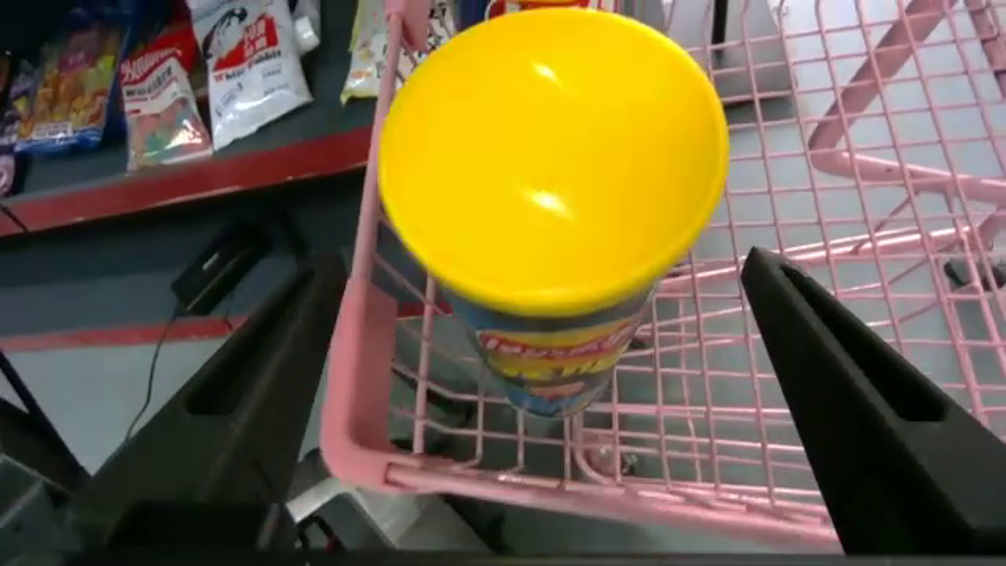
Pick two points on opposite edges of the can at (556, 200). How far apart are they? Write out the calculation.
True span ≈ 6.4 cm
Opposite edges: (394, 103), (669, 268)
Span in the image = √((669 − 394)² + (268 − 103)²) = 321 px
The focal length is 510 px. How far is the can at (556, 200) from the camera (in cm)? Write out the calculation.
Depth = focal length × true span ÷ span in the image = 510 × 6.4 ÷ 321 = 10.2 cm
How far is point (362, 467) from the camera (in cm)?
18.6
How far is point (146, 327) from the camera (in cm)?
108.0
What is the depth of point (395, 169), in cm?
10.1
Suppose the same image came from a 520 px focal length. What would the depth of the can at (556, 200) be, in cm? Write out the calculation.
Depth = focal length × true span ÷ span in the image = 520 × 6.4 ÷ 321 = 10.4 cm
